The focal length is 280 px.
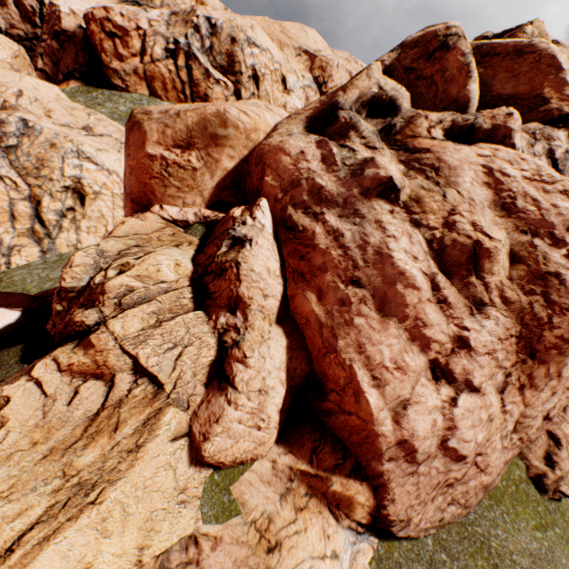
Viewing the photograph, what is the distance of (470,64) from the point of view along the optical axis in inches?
298

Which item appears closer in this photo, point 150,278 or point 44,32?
point 150,278

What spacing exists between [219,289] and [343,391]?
324cm

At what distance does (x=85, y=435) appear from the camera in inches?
198

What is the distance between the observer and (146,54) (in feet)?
155

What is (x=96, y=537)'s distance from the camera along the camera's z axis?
428cm

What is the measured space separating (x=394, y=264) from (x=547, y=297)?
2690 millimetres

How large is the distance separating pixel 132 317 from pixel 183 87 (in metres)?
58.1

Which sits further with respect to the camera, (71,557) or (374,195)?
(374,195)

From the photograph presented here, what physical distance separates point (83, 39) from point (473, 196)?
71012 millimetres

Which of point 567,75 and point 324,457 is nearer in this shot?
point 324,457

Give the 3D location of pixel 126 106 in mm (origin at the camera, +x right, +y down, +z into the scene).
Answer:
(-25169, -28430, 45375)

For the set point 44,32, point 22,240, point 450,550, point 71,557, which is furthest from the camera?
point 44,32

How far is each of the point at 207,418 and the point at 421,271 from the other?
4811 mm

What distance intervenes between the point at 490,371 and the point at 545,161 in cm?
611

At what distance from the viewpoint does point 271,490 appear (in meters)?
5.20

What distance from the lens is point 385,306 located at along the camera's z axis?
208 inches

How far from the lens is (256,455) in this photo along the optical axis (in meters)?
5.37

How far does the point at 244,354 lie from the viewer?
18.0 ft

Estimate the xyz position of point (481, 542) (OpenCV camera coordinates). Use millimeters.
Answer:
(3610, 4734, 5215)

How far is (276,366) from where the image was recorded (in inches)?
222

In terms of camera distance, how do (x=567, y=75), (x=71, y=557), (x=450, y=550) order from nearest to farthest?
1. (x=71, y=557)
2. (x=450, y=550)
3. (x=567, y=75)

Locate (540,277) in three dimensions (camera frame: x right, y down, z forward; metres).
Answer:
(4.64, -0.12, 5.16)
